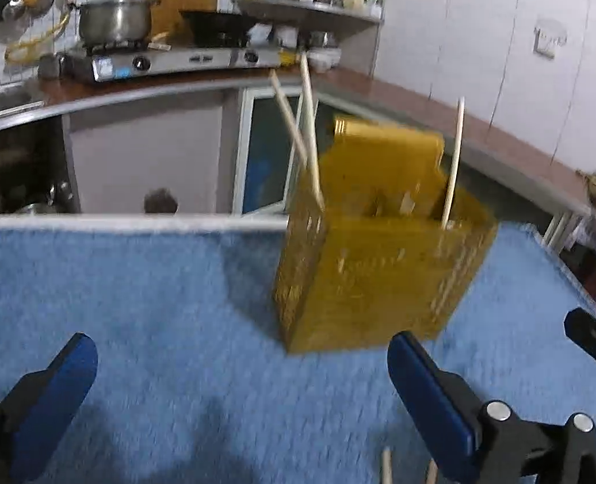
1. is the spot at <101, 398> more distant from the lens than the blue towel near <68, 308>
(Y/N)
N.
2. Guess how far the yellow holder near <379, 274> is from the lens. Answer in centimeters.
24.1
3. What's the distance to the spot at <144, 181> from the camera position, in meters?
1.075
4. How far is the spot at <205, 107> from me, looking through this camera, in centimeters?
110.0
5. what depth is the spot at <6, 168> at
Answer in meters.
0.706
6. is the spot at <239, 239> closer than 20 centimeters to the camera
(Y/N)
N.
